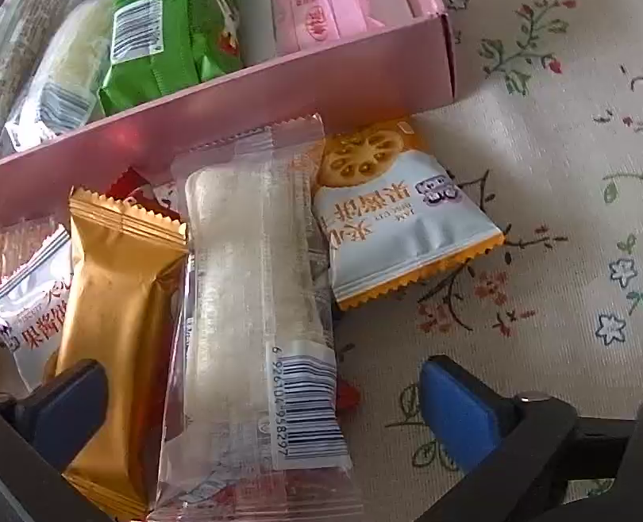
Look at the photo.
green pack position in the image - (178, 14)
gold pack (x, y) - (122, 328)
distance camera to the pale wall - no pale wall visible
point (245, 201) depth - 6.5 in
